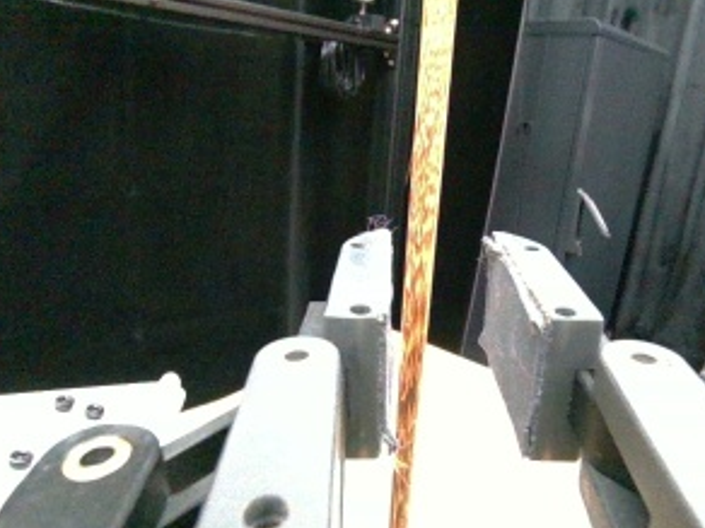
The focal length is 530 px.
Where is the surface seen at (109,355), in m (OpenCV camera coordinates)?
(-0.481, 0.183, 1.090)

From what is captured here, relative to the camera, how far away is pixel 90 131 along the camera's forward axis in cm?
95.1

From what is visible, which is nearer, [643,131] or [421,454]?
[421,454]

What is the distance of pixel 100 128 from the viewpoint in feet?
3.148

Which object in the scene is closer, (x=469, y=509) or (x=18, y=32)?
(x=469, y=509)

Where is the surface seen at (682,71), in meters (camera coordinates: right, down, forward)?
(1.133, -0.665, 1.699)

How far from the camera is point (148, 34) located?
96.7cm

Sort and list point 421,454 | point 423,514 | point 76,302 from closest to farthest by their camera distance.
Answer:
point 423,514 → point 421,454 → point 76,302

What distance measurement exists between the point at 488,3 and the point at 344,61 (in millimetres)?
380

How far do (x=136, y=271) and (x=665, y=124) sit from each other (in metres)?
1.758

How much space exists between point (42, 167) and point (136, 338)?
1.254 ft

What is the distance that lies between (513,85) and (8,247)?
3.645ft

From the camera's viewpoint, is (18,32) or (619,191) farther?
(619,191)

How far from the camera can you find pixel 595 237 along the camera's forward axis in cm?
156.3

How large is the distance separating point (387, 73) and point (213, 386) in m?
0.911

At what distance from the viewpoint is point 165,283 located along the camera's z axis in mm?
1132

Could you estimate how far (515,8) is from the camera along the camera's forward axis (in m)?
1.204

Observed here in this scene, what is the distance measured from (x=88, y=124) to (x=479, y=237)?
959 mm

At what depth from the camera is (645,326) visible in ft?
6.410

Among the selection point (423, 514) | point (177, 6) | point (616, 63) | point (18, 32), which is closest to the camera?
point (423, 514)

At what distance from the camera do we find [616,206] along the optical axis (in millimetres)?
1671

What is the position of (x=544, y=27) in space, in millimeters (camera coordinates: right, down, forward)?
(517, -637, 1362)

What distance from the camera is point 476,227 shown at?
142.6 centimetres
